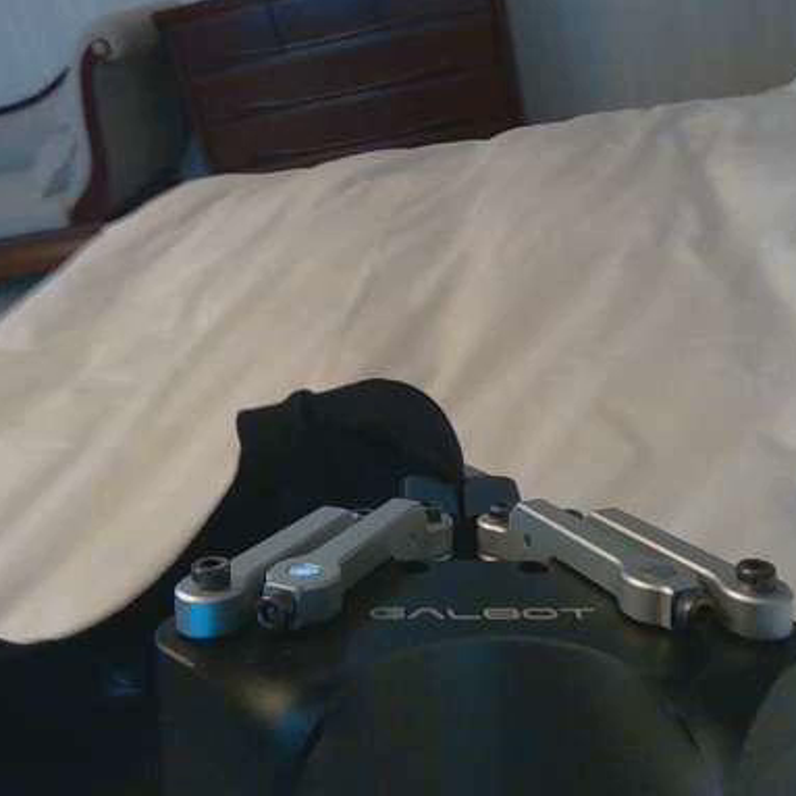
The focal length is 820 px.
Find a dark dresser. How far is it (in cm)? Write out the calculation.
Position in the image: (385, 48)
Edges: (182, 83), (506, 30)
Span in pixels = sqrt((506 - 182)^2 + (83 - 30)^2) = 328 px
Real span ≈ 111.2 cm
Distance from the camera = focal length * real span / span in pixels = 820 * 111.2 / 328 = 278.0 cm
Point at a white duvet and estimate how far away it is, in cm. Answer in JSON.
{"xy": [778, 323], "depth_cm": 59.7}
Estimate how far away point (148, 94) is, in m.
2.865
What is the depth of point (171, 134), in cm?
308.5
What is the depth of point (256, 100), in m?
2.789
